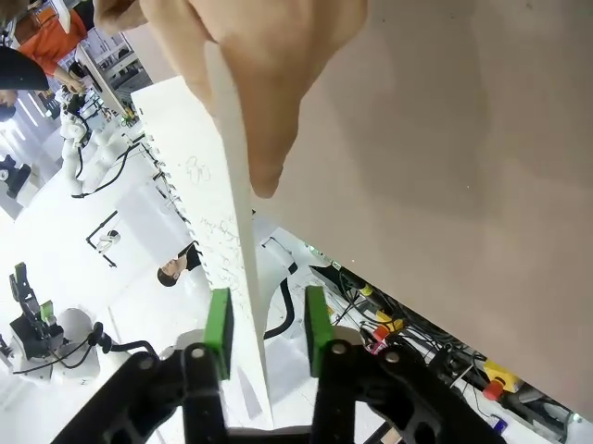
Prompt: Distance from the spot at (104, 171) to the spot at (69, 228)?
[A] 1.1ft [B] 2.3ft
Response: B

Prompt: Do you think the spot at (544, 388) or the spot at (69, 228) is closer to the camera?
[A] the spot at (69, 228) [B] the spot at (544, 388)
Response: B

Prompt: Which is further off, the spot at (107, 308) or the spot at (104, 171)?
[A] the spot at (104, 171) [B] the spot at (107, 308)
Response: B

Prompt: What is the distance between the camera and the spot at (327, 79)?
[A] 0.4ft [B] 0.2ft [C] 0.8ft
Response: C

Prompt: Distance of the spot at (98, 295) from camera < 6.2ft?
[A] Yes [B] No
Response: B

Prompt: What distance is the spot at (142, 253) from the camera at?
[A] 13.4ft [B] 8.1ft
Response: B

